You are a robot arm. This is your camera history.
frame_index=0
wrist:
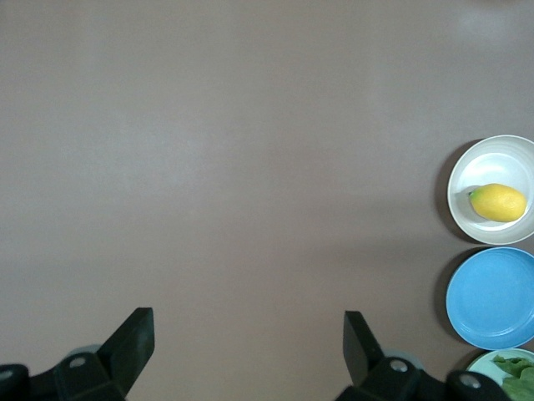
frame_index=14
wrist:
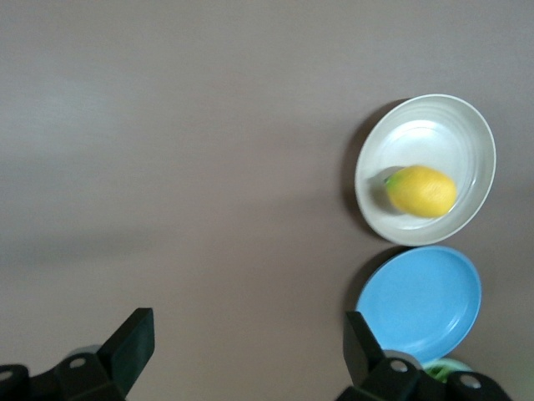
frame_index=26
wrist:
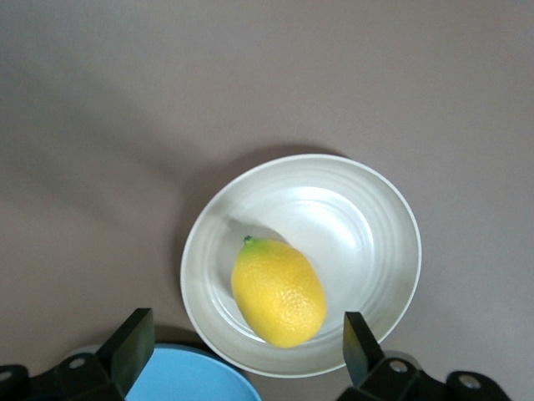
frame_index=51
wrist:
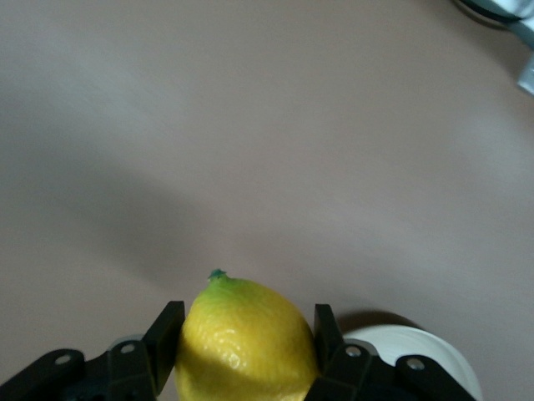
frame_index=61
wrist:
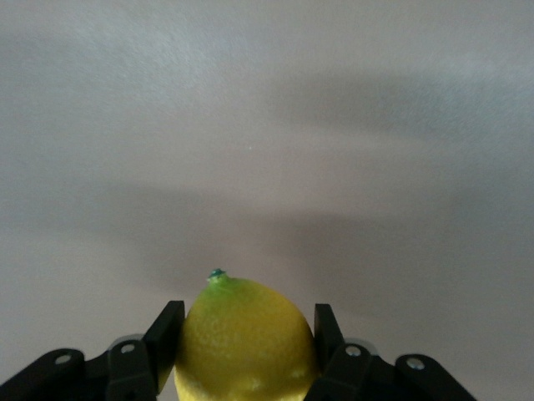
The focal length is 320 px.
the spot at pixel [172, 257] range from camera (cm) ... 25.8
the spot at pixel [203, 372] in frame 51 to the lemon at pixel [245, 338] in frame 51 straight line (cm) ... 1.9
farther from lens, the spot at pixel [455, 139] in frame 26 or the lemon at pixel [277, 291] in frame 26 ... spot at pixel [455, 139] in frame 26
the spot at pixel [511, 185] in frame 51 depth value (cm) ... 32.8
